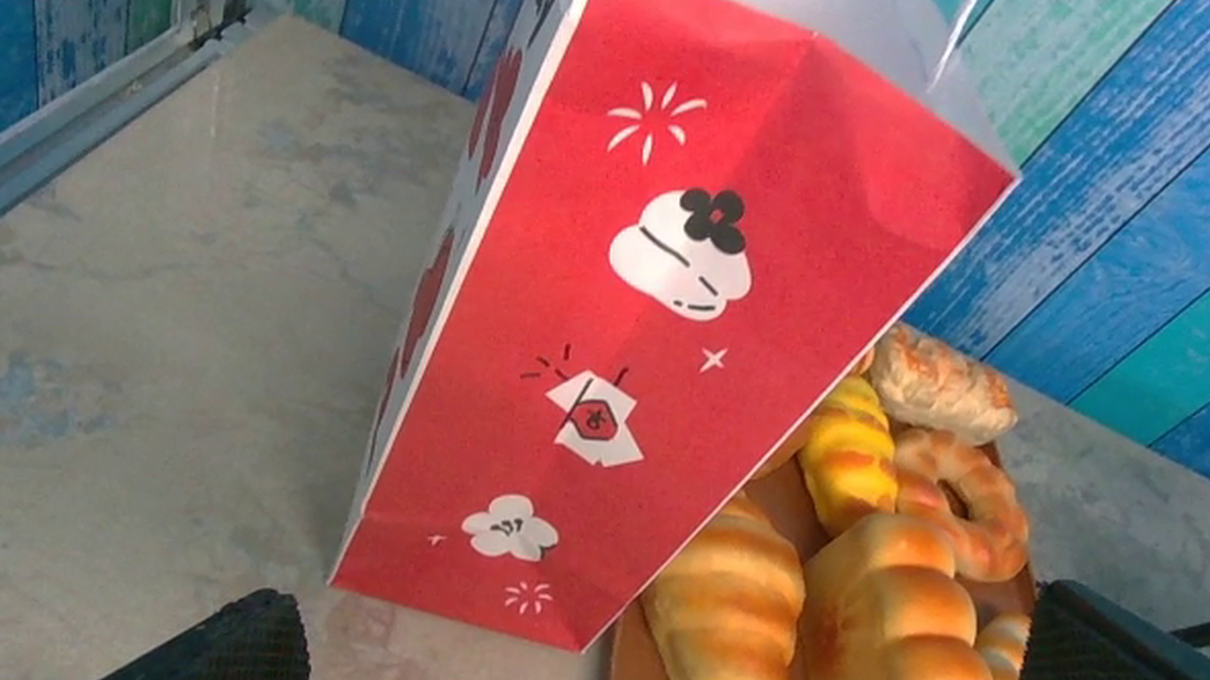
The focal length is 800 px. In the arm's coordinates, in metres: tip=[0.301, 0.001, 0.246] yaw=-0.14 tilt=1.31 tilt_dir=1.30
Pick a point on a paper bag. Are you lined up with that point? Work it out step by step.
Paper bag: at (717, 177)
Where the gripper would land if it went straight down: below the image
Gap right in the image ≈ 0.020 m
Gap up in the image ≈ 0.129 m
Image right, in the arm's axes = (cos(yaw), sin(yaw)) = (cos(-0.14), sin(-0.14)) = (0.990, -0.140)
Image up, in the arm's axes = (-sin(yaw), cos(yaw)) = (0.140, 0.990)
Move = gap right · image right + gap up · image up = 0.020 · (0.990, -0.140) + 0.129 · (0.140, 0.990) = (0.038, 0.125) m
Goal = tip + move = (0.301, 0.001) + (0.038, 0.125) = (0.339, 0.126) m
Length of the move = √(0.038² + 0.125²) = 0.131 m
Lined up (within 0.02 m)? 0.131 ≥ 0.02, so no
